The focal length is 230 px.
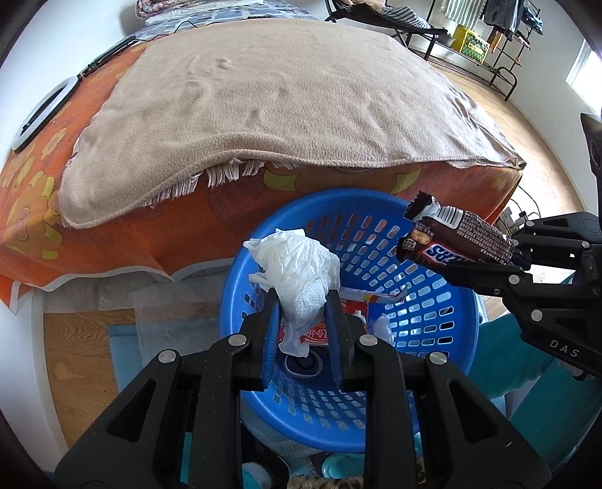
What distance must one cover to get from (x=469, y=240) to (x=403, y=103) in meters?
0.212

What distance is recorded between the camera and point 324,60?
0.850ft

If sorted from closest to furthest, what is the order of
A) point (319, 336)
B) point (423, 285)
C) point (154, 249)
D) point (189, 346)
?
point (154, 249) → point (423, 285) → point (319, 336) → point (189, 346)

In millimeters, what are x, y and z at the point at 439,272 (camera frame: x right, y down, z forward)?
(85, 22, 124)

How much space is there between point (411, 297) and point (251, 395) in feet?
0.793

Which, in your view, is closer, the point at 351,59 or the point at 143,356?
the point at 351,59

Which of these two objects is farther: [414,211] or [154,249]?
[154,249]

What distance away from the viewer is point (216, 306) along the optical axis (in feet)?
1.284

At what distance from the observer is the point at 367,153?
18.2 centimetres

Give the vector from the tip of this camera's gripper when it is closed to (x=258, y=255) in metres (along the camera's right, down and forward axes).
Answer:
(-0.023, -0.025, -0.009)

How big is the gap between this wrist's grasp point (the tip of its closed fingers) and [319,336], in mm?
220

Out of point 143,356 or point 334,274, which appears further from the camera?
point 143,356

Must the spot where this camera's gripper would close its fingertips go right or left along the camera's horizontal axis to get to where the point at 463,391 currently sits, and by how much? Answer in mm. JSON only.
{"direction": "right", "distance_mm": 47}

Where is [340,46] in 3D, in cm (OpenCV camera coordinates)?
(6.9, -34.3, 30.9)

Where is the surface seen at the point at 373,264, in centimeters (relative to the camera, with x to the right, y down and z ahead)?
(10.5, 3.9, 32.6)

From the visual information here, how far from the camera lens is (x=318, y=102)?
20.4 cm

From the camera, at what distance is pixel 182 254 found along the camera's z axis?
0.810 ft

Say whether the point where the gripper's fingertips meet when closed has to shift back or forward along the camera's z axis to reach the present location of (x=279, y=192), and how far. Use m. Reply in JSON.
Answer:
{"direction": "forward", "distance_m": 0.079}

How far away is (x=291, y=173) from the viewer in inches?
7.27

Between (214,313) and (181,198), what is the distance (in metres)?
0.279

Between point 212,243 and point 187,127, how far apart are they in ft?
0.435

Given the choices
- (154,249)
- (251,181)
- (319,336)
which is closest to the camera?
(251,181)

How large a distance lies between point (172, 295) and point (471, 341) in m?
0.463

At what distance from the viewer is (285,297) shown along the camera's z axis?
0.336 ft

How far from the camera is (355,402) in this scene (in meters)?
0.225

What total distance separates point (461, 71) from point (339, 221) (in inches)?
99.85

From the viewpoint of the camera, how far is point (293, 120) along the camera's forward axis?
0.184 meters
